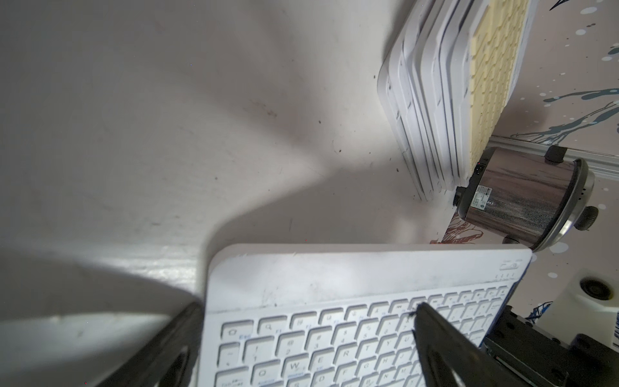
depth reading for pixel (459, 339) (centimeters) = 7.3
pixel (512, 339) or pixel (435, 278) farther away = pixel (512, 339)
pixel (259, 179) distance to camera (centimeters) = 9.6
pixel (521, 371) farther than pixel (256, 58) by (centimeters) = 11.6
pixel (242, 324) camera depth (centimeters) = 9.7
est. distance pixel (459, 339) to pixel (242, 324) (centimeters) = 8.4
